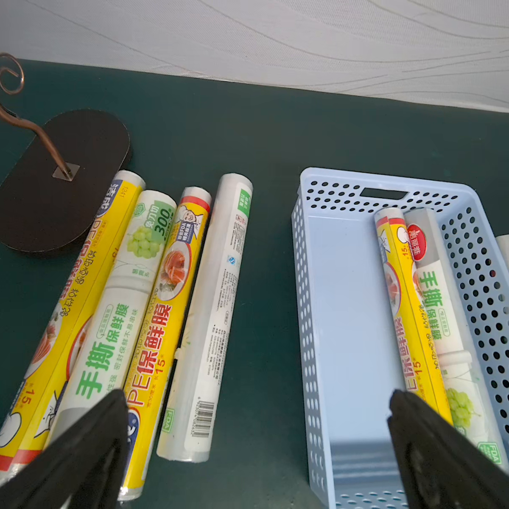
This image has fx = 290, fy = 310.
From the camera's view, which way should the gripper move to get away from the white roll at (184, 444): left or right? right
Which direction in the camera image, left or right, would you advise sending the gripper so it ends up farther from the white roll? right
